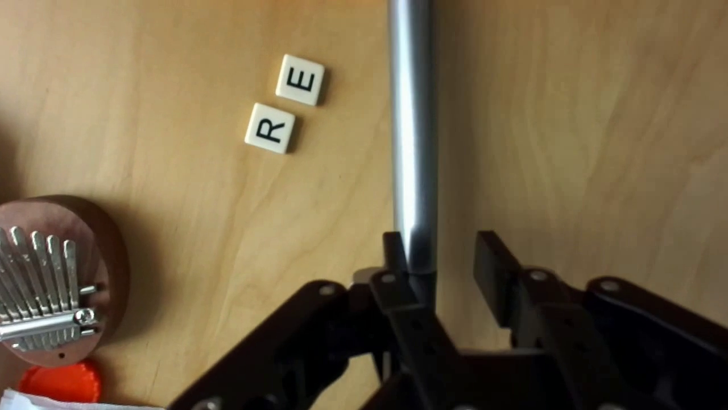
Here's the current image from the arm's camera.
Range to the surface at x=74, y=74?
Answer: About 0.176 m.
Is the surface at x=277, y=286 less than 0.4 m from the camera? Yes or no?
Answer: Yes.
